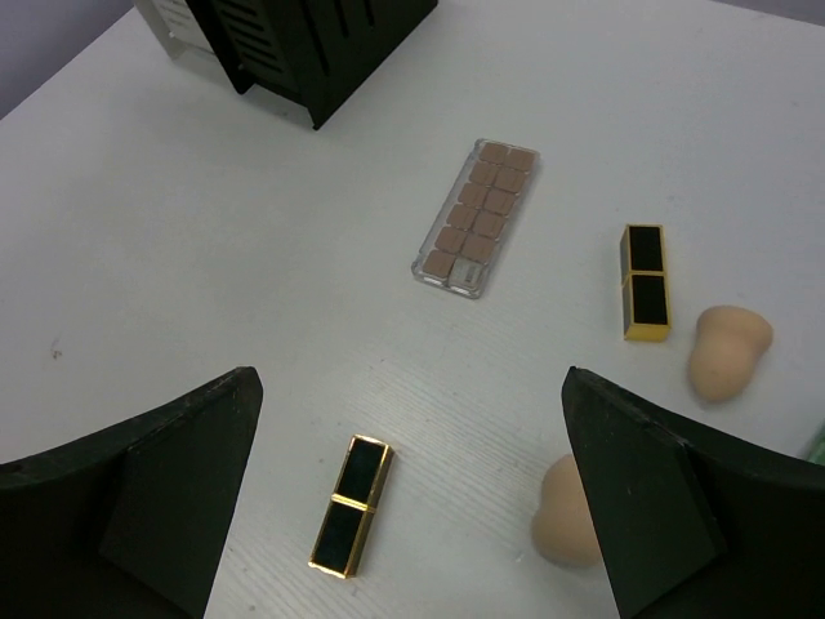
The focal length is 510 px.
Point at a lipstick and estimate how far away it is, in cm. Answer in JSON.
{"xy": [347, 519], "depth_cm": 28.0}
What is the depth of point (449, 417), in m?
0.316
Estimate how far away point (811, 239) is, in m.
0.329
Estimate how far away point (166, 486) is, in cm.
9.5
